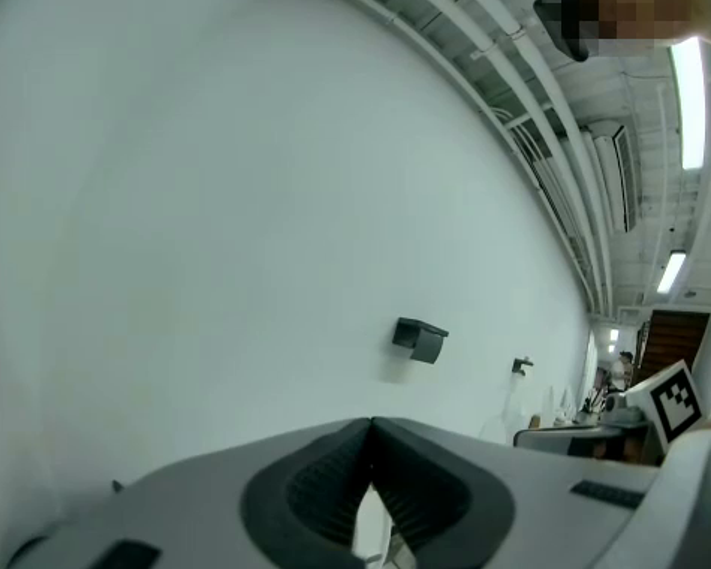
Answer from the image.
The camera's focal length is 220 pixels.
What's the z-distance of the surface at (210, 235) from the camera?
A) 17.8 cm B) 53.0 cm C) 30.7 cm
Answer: B) 53.0 cm
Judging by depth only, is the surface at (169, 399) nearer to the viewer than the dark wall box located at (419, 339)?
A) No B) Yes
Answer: B) Yes
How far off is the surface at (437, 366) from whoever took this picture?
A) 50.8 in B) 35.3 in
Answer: B) 35.3 in
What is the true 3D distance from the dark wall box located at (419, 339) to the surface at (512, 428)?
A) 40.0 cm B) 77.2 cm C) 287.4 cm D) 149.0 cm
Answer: D) 149.0 cm
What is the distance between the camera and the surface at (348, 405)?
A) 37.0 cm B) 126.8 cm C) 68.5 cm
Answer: C) 68.5 cm
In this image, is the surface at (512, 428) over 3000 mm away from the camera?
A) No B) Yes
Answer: A) No
